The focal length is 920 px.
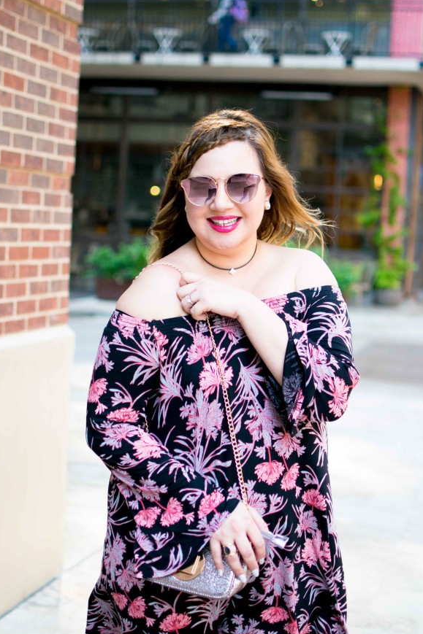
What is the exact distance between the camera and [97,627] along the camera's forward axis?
2.22 metres

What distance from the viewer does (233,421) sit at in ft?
6.41

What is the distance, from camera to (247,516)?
187 cm

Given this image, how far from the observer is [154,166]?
73.1 feet

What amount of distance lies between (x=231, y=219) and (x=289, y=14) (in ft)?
65.9

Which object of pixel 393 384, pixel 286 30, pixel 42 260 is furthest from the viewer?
pixel 286 30

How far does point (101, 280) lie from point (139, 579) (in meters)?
16.7

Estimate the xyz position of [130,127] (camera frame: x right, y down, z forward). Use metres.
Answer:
(-1.97, -4.60, 22.35)

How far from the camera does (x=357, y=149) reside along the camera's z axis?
20.9 metres

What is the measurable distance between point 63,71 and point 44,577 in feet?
7.40

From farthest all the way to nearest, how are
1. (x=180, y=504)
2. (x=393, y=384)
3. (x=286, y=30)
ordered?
(x=286, y=30)
(x=393, y=384)
(x=180, y=504)

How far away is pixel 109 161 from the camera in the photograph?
2251 centimetres

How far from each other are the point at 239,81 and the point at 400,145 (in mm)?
4004

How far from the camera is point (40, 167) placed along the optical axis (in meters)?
3.90

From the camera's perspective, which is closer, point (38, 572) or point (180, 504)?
point (180, 504)

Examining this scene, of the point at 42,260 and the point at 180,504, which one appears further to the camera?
the point at 42,260

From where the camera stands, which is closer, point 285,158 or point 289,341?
point 289,341

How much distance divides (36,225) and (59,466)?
1078 mm

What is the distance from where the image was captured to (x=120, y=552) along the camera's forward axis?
2.00 m

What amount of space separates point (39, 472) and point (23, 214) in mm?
1110

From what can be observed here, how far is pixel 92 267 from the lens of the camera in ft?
73.8

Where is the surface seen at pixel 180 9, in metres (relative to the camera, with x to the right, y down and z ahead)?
(-0.73, -7.18, 21.60)

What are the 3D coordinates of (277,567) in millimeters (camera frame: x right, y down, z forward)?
(147, 561, 2038)
